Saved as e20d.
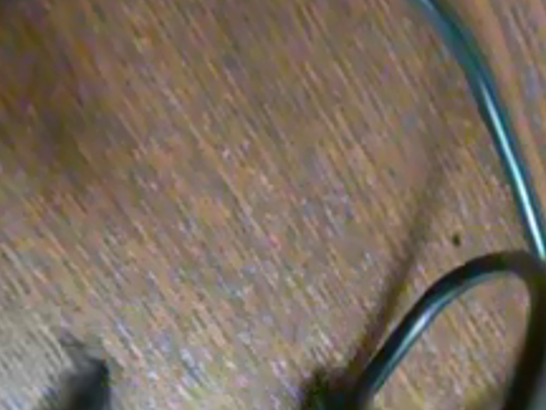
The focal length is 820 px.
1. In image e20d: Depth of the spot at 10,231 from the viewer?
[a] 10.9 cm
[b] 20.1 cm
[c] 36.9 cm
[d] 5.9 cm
a
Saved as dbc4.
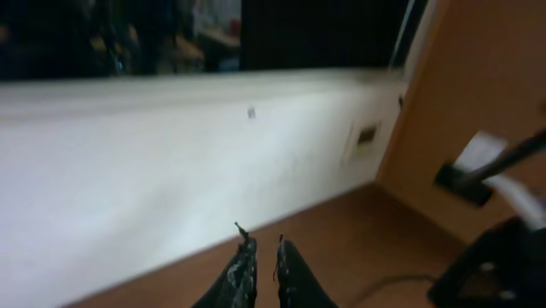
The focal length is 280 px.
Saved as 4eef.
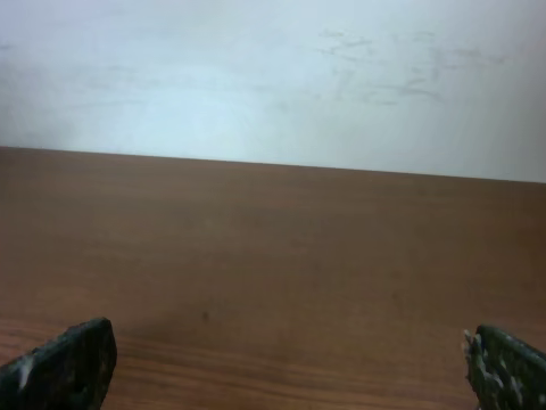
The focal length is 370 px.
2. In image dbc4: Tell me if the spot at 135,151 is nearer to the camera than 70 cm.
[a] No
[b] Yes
b
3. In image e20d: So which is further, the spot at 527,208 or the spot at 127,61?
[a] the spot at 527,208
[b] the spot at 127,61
a
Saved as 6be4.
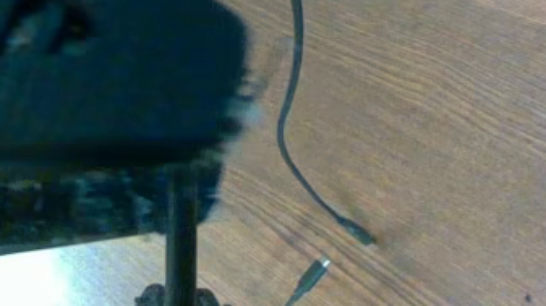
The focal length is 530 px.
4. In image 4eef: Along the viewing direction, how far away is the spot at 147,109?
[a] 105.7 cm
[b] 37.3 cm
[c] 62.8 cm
c
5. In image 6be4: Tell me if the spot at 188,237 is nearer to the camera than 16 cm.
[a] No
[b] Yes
b
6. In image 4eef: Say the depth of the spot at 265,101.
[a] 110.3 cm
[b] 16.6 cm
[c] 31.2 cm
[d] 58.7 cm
d
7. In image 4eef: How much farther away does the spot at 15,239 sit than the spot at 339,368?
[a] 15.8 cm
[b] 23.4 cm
a
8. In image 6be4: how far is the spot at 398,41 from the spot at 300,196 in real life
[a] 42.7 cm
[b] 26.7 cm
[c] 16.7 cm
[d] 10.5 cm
c
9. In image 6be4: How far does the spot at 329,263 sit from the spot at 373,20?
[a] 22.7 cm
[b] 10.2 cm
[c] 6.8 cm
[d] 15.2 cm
a
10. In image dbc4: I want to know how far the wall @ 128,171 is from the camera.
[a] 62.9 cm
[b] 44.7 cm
b
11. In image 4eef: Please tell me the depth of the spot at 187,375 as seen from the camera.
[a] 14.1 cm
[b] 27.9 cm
b
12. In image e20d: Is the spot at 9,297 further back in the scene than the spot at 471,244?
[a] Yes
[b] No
b
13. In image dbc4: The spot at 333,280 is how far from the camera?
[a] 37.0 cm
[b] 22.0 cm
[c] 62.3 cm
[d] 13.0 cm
c
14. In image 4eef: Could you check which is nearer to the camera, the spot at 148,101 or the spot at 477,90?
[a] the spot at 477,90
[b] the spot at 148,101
a
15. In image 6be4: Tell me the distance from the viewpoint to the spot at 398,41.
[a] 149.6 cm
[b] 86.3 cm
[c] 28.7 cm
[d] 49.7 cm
d
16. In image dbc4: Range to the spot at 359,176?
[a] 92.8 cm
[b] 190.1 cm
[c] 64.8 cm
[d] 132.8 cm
a
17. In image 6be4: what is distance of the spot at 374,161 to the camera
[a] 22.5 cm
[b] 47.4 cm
b
